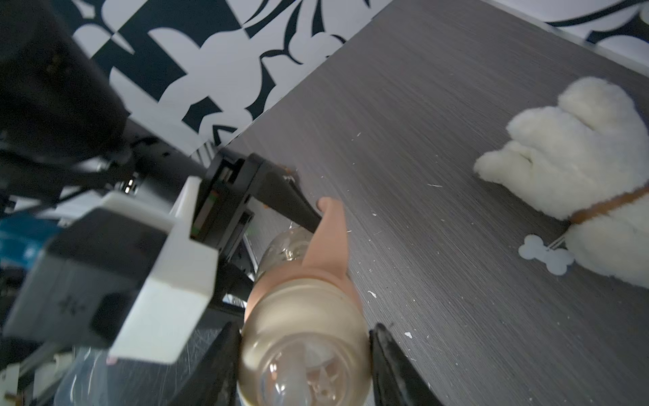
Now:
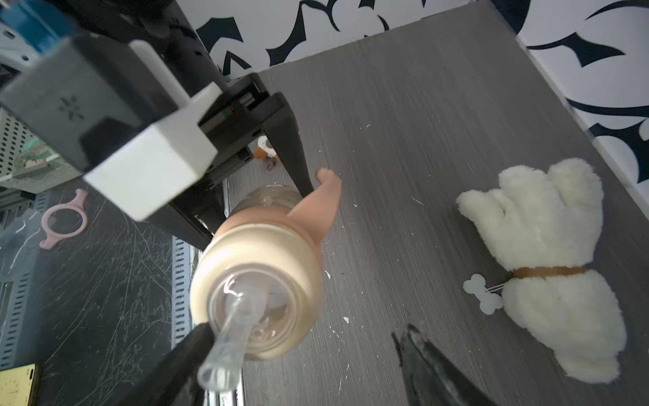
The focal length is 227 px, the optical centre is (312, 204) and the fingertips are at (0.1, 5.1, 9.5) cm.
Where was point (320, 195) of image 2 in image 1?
[326, 227]
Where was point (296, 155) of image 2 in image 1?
[290, 201]
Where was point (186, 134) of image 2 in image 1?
[183, 260]
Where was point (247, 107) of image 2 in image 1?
[229, 181]
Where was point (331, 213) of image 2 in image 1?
[343, 240]
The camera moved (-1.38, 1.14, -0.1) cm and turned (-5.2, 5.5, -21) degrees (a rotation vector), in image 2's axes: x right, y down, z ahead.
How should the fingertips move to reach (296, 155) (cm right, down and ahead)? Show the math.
In image 1: (290, 201)
Lens distortion: small
Corrected for the turn = (290, 201) rotated by (5.2, -5.5, 21) degrees = (274, 169)
Shift in x = 274 - 296 = -22 px
Pixels from centre = 274 - 312 = -38 px
Depth = (focal length * move right - pixels from centre * move ahead) / shift = (227 * (-1.38) - (-38) * (-0.1)) / (-22) = (-313.26 - 3.8) / (-22) = -317.06 / (-22) = 14.4 cm
Right of the camera ≈ -1.0 cm
Down from the camera ≈ -2.9 cm
From the fingertips = (right, down, depth) - fingertips = (-1.0, -2.9, 14.4) - (0.1, 5.1, 9.5) = (-1.1, -8.0, 4.9) cm
Is that point where the fingertips would close? no
